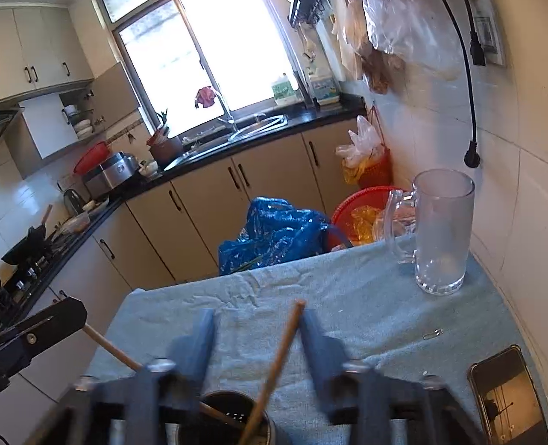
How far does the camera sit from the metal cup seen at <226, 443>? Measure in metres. About 0.2 meters.
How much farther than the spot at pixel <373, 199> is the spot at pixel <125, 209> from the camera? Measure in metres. About 0.6 meters.
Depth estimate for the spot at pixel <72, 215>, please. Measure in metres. About 1.4 meters.
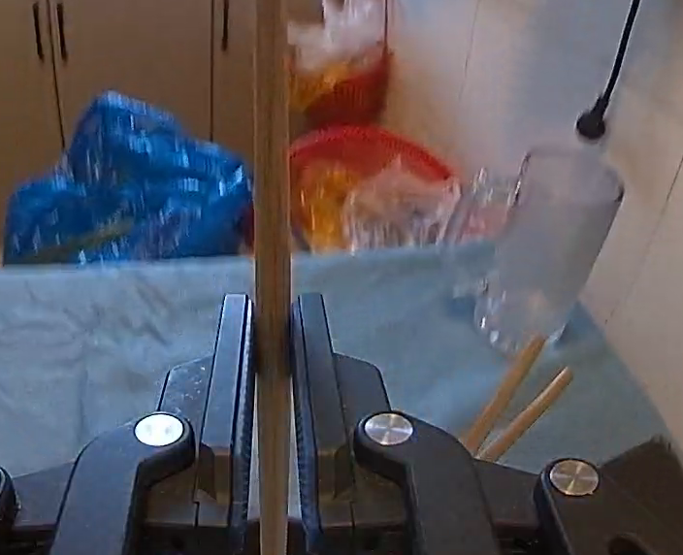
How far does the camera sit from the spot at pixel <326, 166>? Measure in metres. About 0.9 meters.
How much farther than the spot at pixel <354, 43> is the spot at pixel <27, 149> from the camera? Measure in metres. About 0.2 meters.
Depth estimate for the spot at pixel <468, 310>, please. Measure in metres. About 0.5 meters.
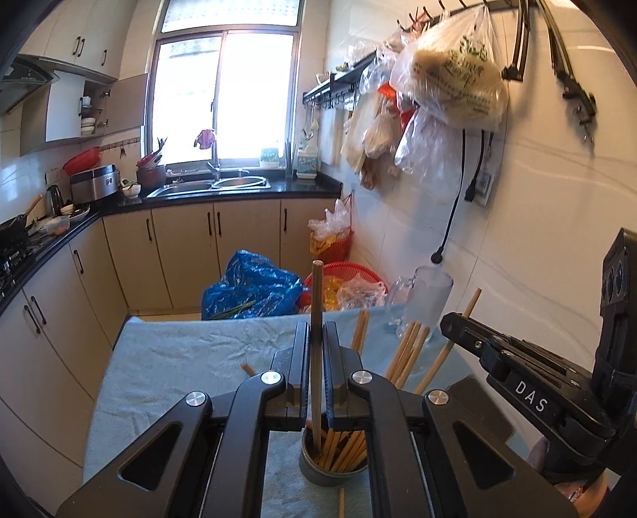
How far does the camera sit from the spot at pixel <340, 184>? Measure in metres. About 1.3 meters.
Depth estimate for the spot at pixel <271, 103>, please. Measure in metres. About 1.5 meters.
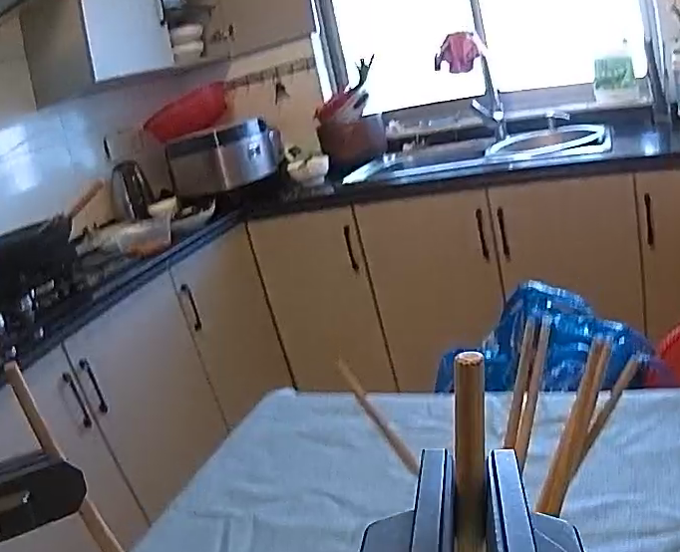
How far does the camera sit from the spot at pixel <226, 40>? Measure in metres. About 2.2 meters.
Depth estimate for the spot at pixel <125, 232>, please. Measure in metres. About 1.6 meters.
